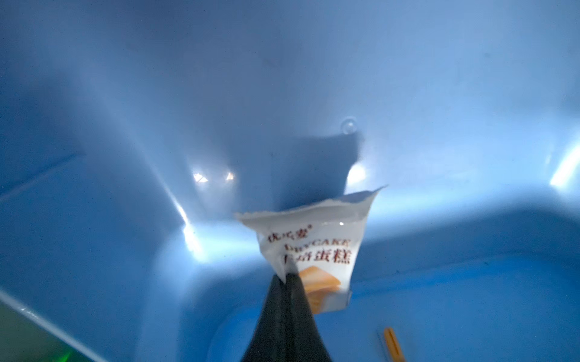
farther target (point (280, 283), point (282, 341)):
point (280, 283)
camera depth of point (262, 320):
68 millimetres
